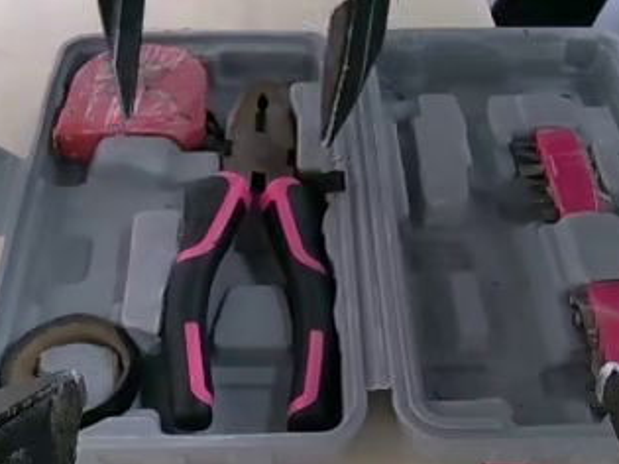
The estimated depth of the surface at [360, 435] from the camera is 23 cm.
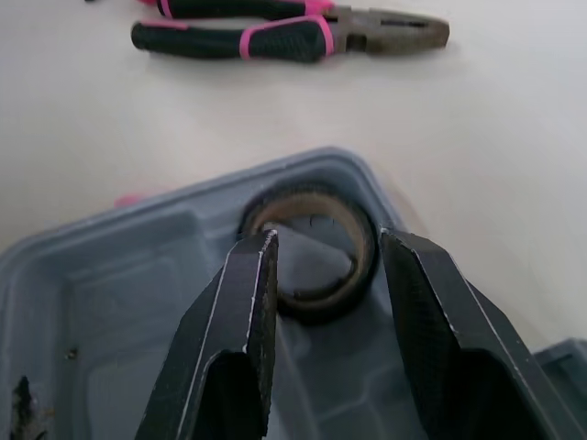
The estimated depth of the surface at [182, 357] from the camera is 6 cm.
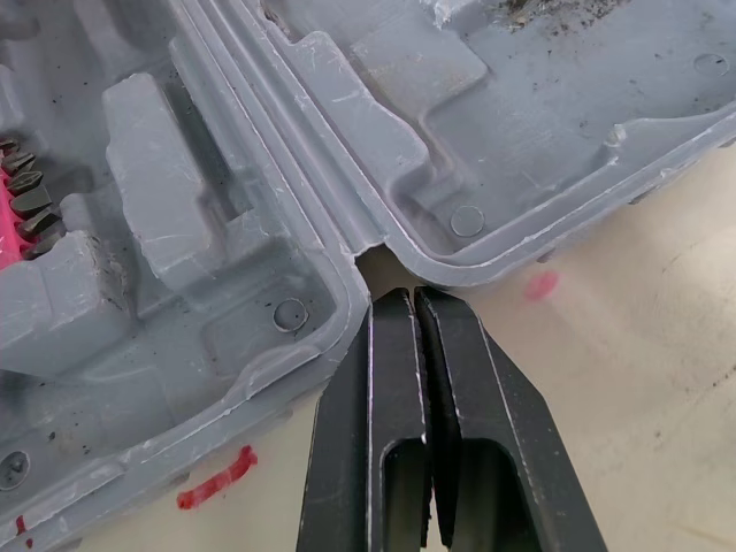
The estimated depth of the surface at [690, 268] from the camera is 10 cm.
